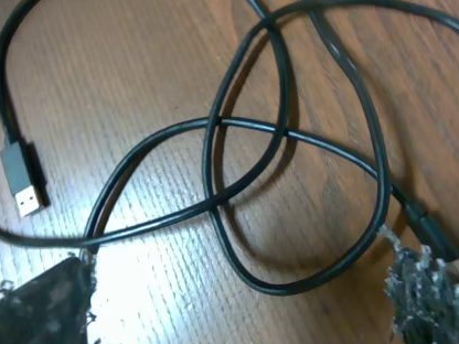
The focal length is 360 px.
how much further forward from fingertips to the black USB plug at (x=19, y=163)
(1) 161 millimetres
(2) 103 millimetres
2
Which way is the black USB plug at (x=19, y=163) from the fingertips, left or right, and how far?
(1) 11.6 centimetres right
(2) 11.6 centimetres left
2
